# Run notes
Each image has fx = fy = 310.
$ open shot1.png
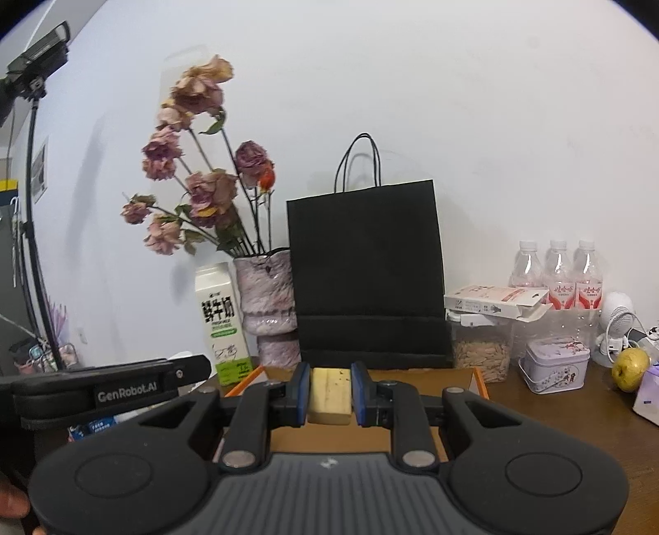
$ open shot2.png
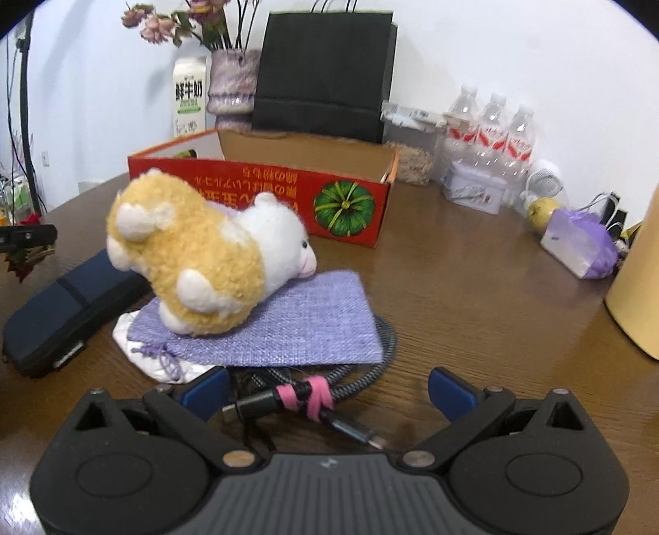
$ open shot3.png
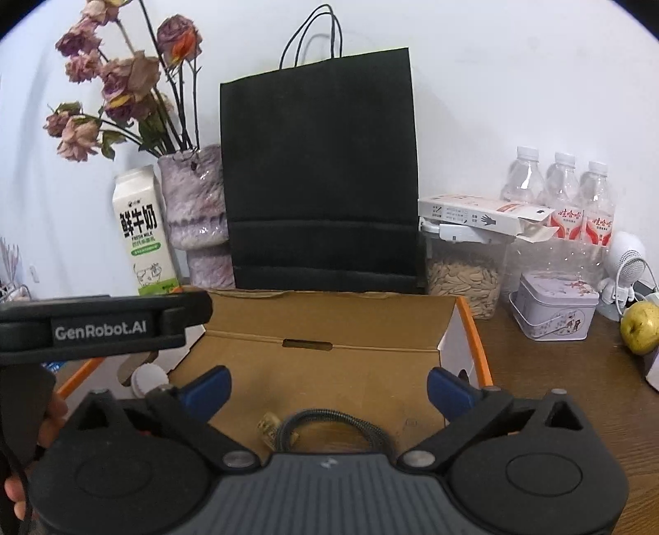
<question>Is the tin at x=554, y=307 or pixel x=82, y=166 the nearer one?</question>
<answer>tin at x=554, y=307</answer>
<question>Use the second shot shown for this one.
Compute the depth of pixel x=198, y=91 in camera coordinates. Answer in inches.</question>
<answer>19.1</answer>
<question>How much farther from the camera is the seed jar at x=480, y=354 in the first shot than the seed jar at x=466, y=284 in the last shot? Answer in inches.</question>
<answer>3.5</answer>
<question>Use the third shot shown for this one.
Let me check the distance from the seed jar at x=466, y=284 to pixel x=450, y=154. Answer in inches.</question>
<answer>7.3</answer>
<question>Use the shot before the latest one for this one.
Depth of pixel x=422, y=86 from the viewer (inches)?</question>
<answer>19.4</answer>
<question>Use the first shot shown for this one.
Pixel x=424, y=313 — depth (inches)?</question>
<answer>17.4</answer>
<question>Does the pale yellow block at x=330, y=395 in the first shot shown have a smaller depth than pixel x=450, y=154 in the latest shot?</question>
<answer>yep</answer>
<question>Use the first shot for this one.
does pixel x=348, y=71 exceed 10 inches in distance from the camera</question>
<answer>yep</answer>
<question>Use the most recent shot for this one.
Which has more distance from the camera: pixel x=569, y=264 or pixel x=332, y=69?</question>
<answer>pixel x=569, y=264</answer>
